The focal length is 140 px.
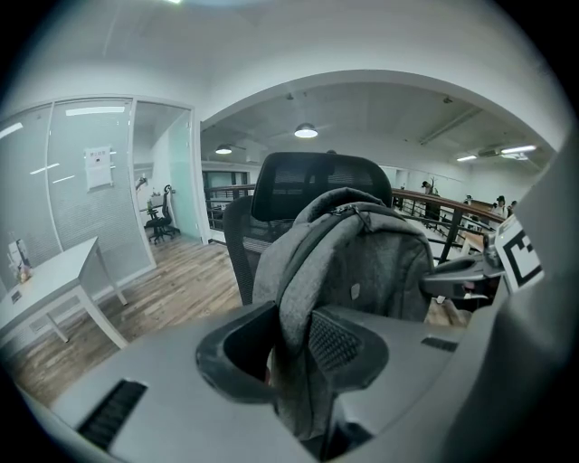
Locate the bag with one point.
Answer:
(370, 262)

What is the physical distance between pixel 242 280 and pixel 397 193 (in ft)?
4.420

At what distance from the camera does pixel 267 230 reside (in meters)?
0.343

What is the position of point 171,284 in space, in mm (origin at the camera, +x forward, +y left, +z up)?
(1276, 1415, -620)

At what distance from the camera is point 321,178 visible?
1.049ft

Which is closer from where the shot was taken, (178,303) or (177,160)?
(178,303)

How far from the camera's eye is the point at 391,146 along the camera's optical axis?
4001mm

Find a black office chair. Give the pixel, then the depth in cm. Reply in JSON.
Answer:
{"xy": [317, 185], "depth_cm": 32.1}

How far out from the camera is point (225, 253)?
80.68 inches

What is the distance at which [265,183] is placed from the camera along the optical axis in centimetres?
27.3

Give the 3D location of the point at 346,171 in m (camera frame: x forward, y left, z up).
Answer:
(0.319, -0.145, 0.158)

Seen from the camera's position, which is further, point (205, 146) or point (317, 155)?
point (205, 146)

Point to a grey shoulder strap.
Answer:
(291, 302)

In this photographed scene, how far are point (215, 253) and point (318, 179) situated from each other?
2.180 metres

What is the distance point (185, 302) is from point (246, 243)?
1.357m

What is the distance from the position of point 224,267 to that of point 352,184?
1.826 m

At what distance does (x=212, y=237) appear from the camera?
247.8 cm

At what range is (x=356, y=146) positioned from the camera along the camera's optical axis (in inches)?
175.89

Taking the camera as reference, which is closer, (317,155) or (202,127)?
(317,155)

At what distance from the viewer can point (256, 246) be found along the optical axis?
0.338 meters
